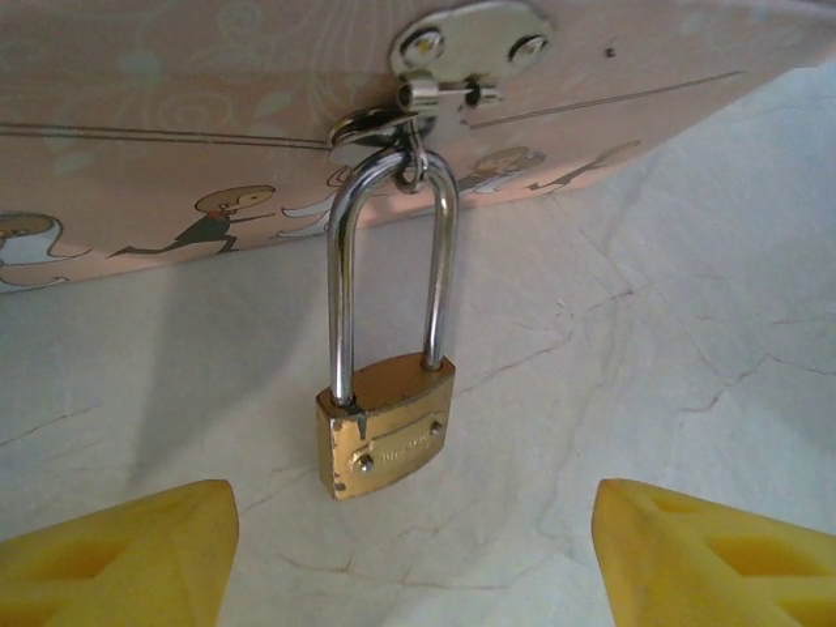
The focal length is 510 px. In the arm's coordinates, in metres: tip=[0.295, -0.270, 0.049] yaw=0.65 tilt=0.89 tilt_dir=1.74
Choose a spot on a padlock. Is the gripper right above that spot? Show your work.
Padlock: pixel (385, 425)
Spot straight below the gripper: (366, 504)
Error right in the image ≈ -0.004 m
Error up in the image ≈ 0.015 m
Image right, in the arm's axes = (cos(yaw), sin(yaw)) = (cos(0.65), sin(0.65)) = (0.796, 0.605)
Image up, in the arm's axes = (-sin(yaw), cos(yaw)) = (-0.605, 0.796)
Move = error right × image right + error up × image up = -0.004 × (0.796, 0.605) + 0.015 × (-0.605, 0.796) = (-0.012, 0.010) m
New position = tip + move = (0.295, -0.270) + (-0.012, 0.010) = (0.283, -0.260) m
Length of the move = √((-0.012)² + 0.010²) = 0.016 m
Lined up (within 0.02 m)? 0.016 < 0.02, so yes
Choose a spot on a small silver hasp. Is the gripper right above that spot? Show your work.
Small silver hasp: pixel (464, 46)
Spot straight below the gripper: (366, 504)
Error right in the image ≈ -0.021 m (measured in the arm's xy plane; from this camera angle, the point appears right of the landing spot)
Error up in the image ≈ 0.051 m
Image right, in the arm's axes = (cos(yaw), sin(yaw)) = (cos(0.65), sin(0.65)) = (0.796, 0.605)
Image up, in the arm's axes = (-sin(yaw), cos(yaw)) = (-0.605, 0.796)
Move = error right × image right + error up × image up = -0.021 × (0.796, 0.605) + 0.051 × (-0.605, 0.796) = (-0.048, 0.028) m
New position = tip + move = (0.295, -0.270) + (-0.048, 0.028) = (0.247, -0.242) m
Length of the move = √((-0.048)² + 0.028²) = 0.056 m
Lined up (within 0.02 m)? 0.056 ≥ 0.02, so no
